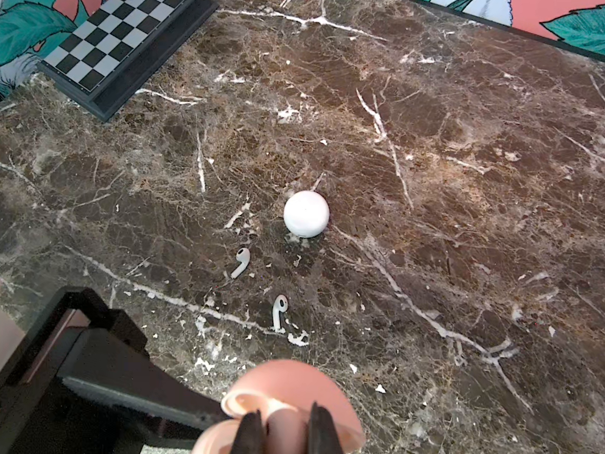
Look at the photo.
How far does the TCP still need to travel forward to reach the level of the closed round white case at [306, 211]? In cm, please. Answer in JSON.
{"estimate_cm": 28.2}

is the closed round white case on the gripper's right side
Answer in JSON.
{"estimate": true}

State the lateral offset of the pink earbud with respect to the gripper tips. In cm, please. Answer in JSON. Positive means right.
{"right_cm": 0.2}

